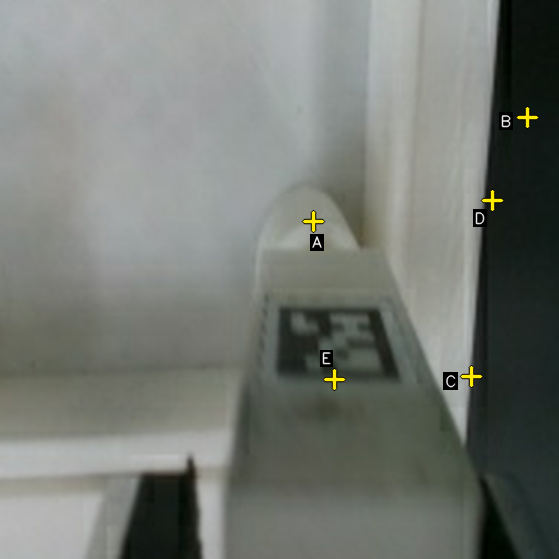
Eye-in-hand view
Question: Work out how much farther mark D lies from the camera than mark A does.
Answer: How much farther mark D is than mark A from the camera: 0.030 metres.

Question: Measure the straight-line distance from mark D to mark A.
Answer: In the real scene, mark D and mark A are separated by 0.071 metres, point to point.

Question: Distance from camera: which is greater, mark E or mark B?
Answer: Of mark E and mark B, the one sitting further away is mark B.

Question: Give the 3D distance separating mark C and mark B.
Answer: Mark C and mark B are 0.055 metres apart.

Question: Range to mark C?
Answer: In this image, the depth of mark C is roughly 0.174 metres.

